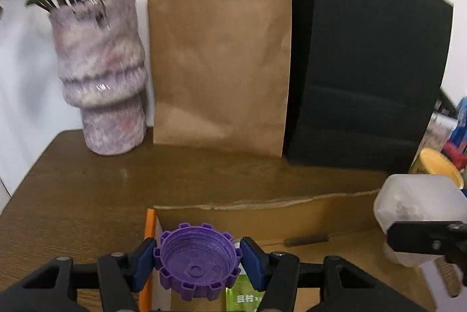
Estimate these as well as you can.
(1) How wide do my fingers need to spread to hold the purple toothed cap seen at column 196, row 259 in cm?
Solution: 4.6 cm
